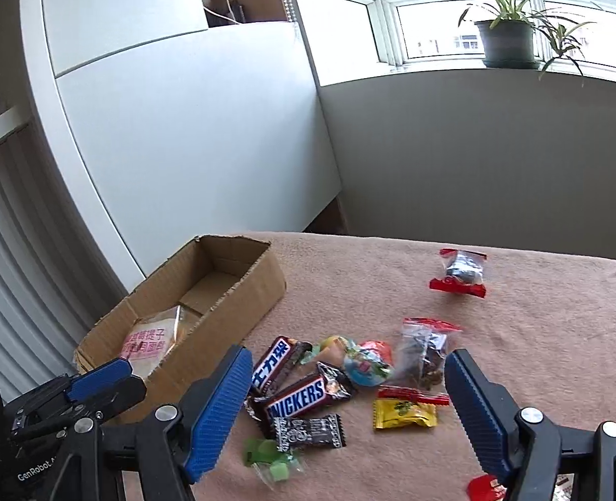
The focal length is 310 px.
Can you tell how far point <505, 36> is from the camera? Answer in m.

0.441 meters

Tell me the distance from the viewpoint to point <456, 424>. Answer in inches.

7.0 inches

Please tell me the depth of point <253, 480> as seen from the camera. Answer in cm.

18.4 centimeters

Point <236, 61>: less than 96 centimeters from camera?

yes

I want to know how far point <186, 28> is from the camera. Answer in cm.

42.0 centimeters

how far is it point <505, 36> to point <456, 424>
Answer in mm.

715 millimeters

